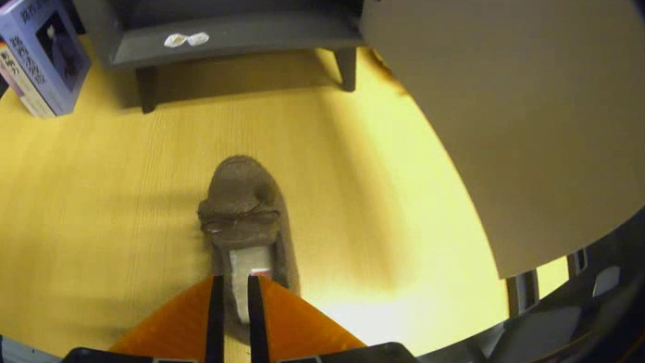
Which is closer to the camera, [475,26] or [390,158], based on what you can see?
[475,26]

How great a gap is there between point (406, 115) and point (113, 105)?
1.560ft

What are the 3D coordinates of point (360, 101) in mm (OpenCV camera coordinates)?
(65, -142, 466)

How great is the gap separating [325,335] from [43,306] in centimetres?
38.3

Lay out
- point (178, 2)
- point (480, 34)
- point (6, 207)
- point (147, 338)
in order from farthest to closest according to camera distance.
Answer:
point (178, 2) > point (6, 207) > point (480, 34) > point (147, 338)

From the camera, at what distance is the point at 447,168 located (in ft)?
1.42

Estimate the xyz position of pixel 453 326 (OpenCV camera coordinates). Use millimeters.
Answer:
(189, 216, 330)

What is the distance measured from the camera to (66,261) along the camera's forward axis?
0.865ft

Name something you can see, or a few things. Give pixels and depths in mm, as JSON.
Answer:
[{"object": "brown fuzzy shoe", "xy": [242, 207], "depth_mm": 263}, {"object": "boxed book", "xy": [35, 50], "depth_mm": 240}, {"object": "yellow wooden table", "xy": [81, 227], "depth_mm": 290}, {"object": "grey shoe cabinet", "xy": [229, 37], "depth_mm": 325}]

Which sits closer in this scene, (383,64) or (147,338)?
(147,338)

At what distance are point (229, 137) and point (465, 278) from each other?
0.40 meters

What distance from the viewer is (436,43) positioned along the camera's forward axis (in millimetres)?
236

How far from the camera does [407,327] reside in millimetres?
321

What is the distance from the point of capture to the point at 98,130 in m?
0.36

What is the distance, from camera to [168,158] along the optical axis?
1.179ft

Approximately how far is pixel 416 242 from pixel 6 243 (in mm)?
564

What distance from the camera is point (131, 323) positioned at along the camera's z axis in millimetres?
257

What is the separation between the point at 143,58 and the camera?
286 millimetres
